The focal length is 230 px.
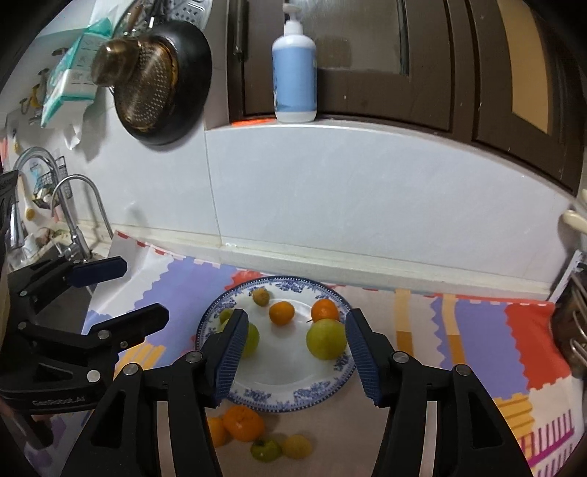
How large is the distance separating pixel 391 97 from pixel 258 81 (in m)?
0.21

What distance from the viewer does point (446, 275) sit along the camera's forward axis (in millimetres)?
313

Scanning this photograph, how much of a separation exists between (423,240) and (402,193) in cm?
8.2

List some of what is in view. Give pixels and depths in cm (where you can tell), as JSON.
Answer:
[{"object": "large orange", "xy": [242, 422], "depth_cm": 16.1}, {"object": "blue-and-white plate", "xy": [282, 394], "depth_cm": 21.3}, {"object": "counter", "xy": [352, 269], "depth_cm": 34.4}, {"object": "yellow fruit", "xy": [296, 447], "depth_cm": 15.4}, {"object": "green fruit", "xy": [265, 450]}, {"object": "patterned mat", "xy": [487, 342]}]

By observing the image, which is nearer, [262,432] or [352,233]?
[262,432]

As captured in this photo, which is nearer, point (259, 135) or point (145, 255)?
point (259, 135)

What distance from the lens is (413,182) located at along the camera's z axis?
0.26 m

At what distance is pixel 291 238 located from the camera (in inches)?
14.12

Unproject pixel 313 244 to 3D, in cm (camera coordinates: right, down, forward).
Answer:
(2.5, -1.3, 35.5)

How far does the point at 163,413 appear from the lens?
7.15 inches

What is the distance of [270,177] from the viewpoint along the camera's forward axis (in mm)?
308

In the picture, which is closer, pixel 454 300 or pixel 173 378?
pixel 173 378

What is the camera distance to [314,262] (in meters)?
0.36

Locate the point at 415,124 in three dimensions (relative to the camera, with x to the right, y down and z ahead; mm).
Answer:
(179, -194, 267)

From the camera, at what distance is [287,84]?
23.3cm

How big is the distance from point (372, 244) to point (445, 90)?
281 millimetres

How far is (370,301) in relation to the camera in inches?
13.02

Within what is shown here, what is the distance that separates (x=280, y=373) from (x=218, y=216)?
0.884ft
